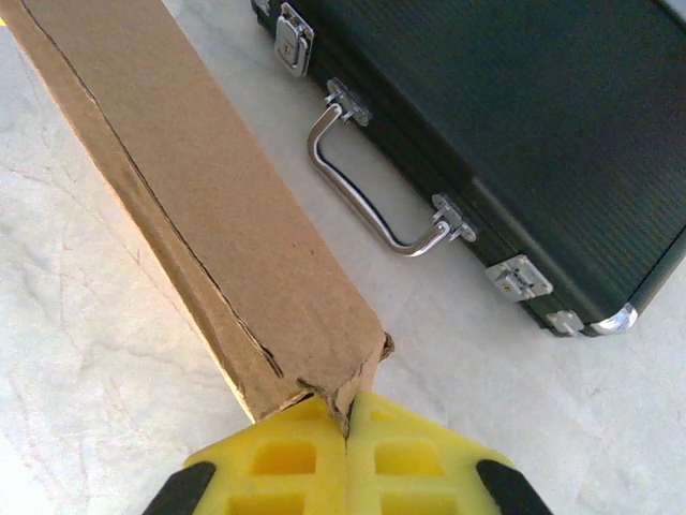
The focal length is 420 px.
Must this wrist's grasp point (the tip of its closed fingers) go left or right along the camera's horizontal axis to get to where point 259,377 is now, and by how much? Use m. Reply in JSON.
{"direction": "left", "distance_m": 0.017}

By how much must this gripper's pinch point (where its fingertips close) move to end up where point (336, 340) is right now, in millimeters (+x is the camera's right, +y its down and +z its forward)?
(-2, -17, 0)

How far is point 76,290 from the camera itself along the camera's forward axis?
0.229m

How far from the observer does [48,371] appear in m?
0.217

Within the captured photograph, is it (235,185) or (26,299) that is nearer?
(235,185)

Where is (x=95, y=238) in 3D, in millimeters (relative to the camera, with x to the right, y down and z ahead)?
(-137, -12, 237)

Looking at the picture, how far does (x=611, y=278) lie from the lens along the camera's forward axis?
215mm

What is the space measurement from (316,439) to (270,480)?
1.2 centimetres

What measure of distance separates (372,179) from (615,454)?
232mm

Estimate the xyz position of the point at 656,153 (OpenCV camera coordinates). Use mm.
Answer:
(184, -61, 241)

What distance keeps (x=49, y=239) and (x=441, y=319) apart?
232 millimetres

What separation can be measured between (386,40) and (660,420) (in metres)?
0.294

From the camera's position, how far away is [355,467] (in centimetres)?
6.3

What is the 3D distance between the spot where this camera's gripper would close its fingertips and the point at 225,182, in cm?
6.0

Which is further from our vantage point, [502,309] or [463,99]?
[502,309]

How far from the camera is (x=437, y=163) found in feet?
0.764

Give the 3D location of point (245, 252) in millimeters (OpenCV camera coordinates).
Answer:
(-20, -1, 93)

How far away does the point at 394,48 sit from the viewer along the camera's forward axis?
226 mm

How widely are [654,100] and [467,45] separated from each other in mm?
120

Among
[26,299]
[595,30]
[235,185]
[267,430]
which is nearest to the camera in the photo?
[267,430]

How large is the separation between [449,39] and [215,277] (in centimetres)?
21.2

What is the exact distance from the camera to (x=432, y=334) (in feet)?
0.851

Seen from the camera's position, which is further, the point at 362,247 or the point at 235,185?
the point at 362,247

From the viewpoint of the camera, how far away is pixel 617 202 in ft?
0.747

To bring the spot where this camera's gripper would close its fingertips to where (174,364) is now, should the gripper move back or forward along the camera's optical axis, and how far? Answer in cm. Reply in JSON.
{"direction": "forward", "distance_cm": 13.6}

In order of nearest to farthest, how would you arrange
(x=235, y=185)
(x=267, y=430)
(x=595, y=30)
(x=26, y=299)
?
(x=267, y=430)
(x=235, y=185)
(x=26, y=299)
(x=595, y=30)

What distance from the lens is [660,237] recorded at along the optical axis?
227 mm
